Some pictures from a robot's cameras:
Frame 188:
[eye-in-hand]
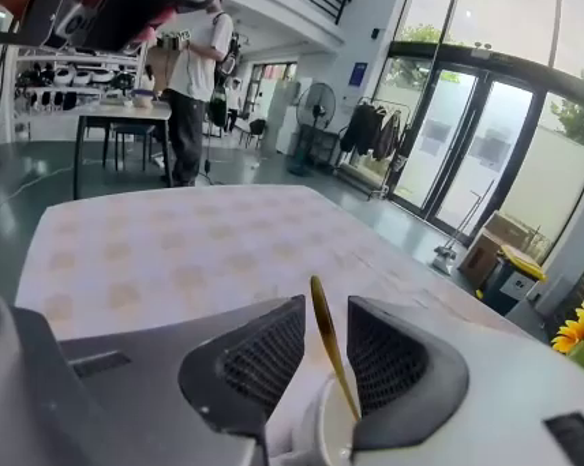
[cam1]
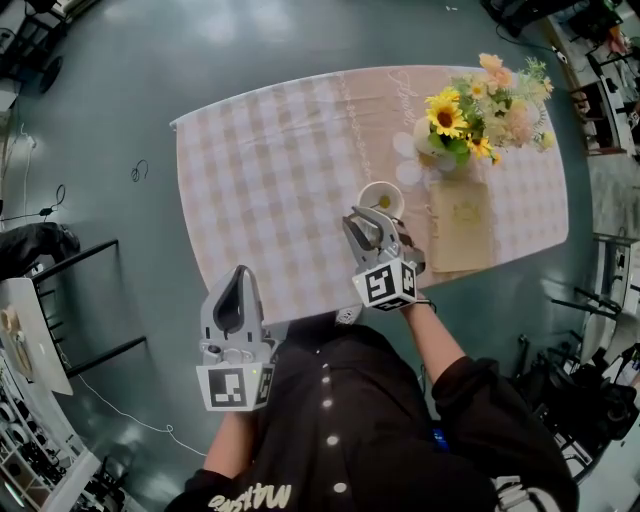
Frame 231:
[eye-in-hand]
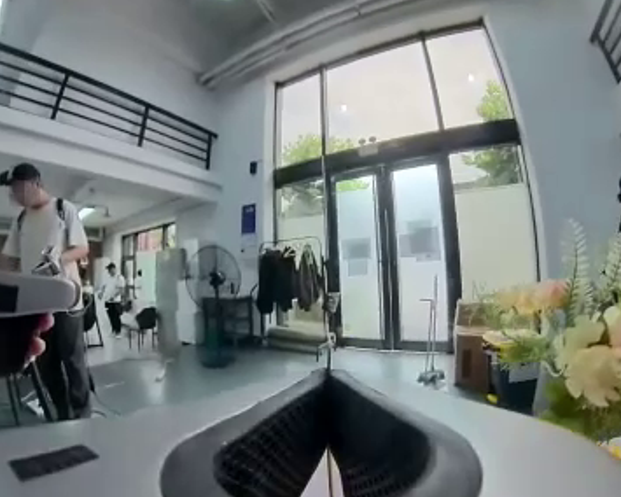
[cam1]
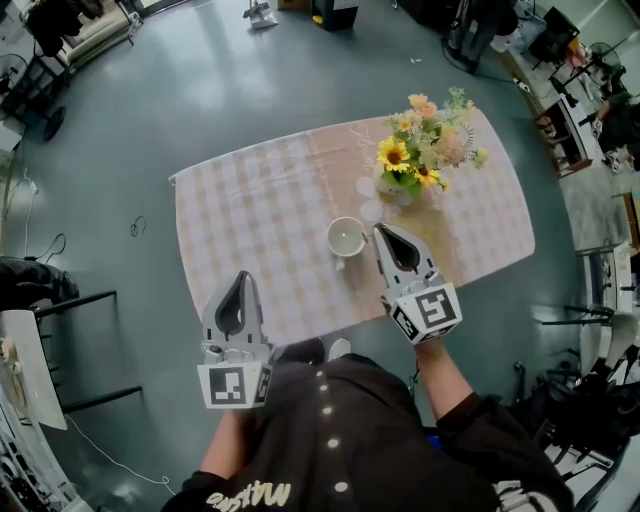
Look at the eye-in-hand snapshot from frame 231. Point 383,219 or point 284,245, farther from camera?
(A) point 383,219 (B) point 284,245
B
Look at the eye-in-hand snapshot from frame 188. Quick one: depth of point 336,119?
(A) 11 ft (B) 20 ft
A
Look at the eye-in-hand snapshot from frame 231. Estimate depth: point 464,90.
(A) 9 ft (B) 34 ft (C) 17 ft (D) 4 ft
A
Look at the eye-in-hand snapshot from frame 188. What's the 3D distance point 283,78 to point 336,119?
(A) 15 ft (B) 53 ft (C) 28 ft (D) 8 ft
D
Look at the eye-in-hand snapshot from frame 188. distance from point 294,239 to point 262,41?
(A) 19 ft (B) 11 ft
A
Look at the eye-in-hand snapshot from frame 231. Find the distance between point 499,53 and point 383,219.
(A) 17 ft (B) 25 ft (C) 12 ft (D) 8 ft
D
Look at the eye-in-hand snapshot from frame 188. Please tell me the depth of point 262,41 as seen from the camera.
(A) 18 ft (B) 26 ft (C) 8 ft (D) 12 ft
D
